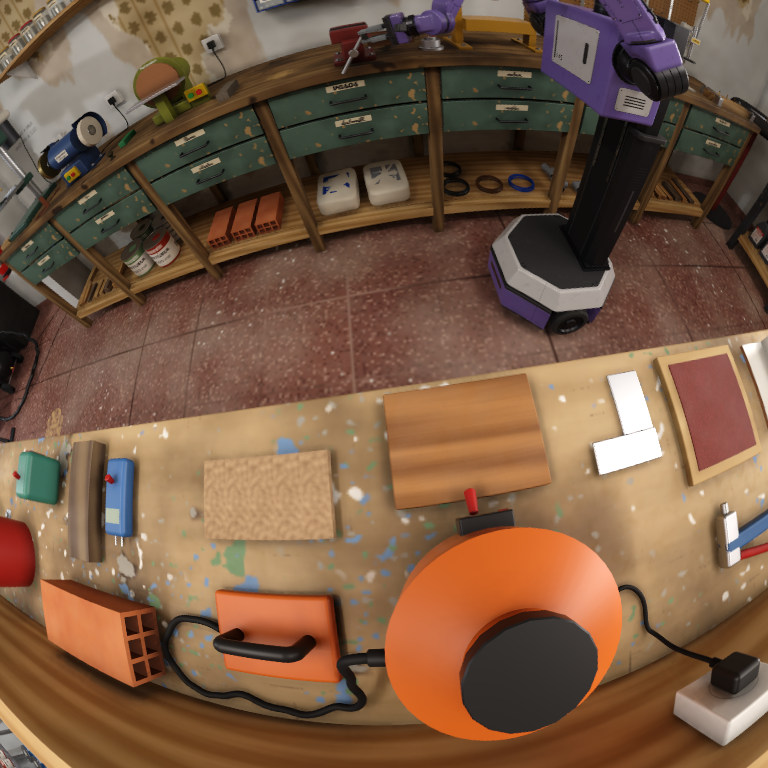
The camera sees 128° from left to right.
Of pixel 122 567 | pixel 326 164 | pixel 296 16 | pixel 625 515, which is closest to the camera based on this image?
pixel 625 515

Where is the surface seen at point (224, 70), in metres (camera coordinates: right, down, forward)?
(-0.730, -1.434, 0.973)

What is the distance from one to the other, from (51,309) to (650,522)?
12.585 ft

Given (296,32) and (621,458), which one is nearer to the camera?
(621,458)

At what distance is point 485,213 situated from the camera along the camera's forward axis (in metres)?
1.57

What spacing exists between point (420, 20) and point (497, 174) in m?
1.08

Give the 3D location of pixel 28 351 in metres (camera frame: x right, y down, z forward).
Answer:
(-3.201, -0.293, 1.876)

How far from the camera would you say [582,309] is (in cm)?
112.1

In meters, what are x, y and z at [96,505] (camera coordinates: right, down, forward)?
(-0.461, 0.195, 0.388)

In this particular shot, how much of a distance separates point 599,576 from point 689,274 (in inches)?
79.24

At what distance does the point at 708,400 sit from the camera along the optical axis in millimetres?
322

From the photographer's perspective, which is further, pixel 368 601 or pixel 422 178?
pixel 422 178

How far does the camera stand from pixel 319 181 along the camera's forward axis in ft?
4.82

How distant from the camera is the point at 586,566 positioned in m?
0.20

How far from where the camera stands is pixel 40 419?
154.1 cm

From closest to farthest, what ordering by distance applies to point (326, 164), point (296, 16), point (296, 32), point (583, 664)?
1. point (583, 664)
2. point (296, 16)
3. point (296, 32)
4. point (326, 164)

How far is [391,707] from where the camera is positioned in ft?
0.86

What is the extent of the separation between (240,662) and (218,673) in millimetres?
63

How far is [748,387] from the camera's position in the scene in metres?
0.33

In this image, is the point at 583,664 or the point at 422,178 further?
the point at 422,178

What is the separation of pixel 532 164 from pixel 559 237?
0.71 m

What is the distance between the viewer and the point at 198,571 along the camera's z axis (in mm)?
350

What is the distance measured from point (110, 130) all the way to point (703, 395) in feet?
8.12
